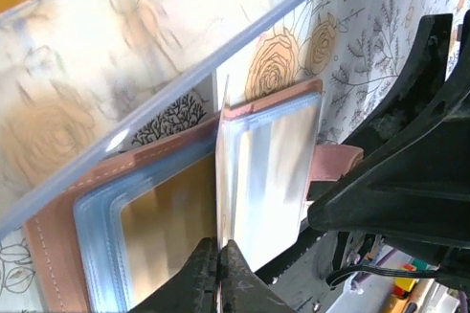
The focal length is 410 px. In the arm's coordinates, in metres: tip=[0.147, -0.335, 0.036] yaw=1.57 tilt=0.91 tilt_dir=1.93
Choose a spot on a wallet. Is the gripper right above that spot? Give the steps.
Wallet: pixel (115, 234)
Where the gripper would land: (167, 219)
Error right in the picture ≈ -0.025 m
Error up in the picture ≈ 0.009 m (as if seen from straight overhead; perspective puts the point's pixel below the landing spot)
Picture right, in the arm's axes = (cos(yaw), sin(yaw)) = (cos(1.57), sin(1.57)) = (0.001, 1.000)
Picture up, in the arm's axes = (-sin(yaw), cos(yaw)) = (-1.000, 0.001)
Move = error right · picture right + error up · picture up = -0.025 · (0.001, 1.000) + 0.009 · (-1.000, 0.001) = (-0.009, -0.025) m
New position = tip + move = (0.147, -0.335) + (-0.009, -0.025) = (0.138, -0.360) m
Length of the move = √((-0.009)² + (-0.025)²) = 0.027 m
Lined up (within 0.02 m)? 0.027 ≥ 0.02, so no
